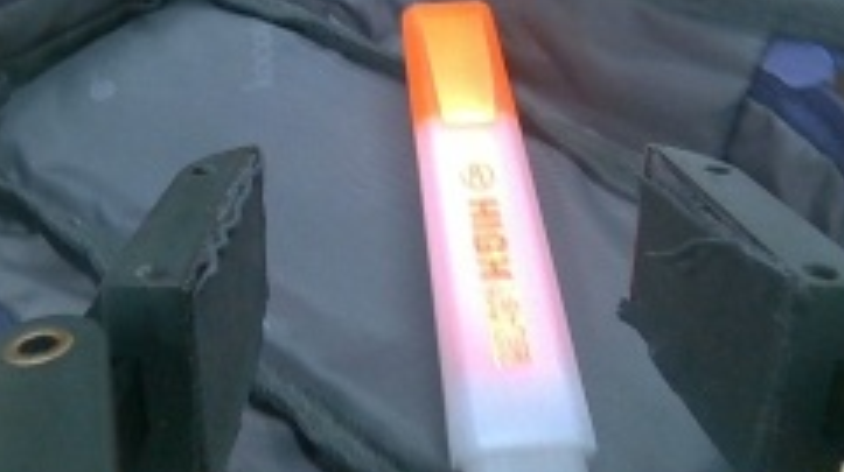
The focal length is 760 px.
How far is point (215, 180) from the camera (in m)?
0.093
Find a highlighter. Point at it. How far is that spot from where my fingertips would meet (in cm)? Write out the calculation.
Where the fingertips would meet: at (448, 203), depth ≈ 11.2 cm
Highlighter: at (520, 431), depth ≈ 13.0 cm
Ahead = object depth - fingertip depth = 13.0 - 11.2 = 1.8 cm
Right of the fingertips ≈ 1.4 cm
Down from the fingertips ≈ 4.0 cm
Distance = √(ahead² + right² + down²) = √(1.8² + 1.4² + 4.0²) = 4.6 cm
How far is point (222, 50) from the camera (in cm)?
22.5
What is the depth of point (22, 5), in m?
0.205
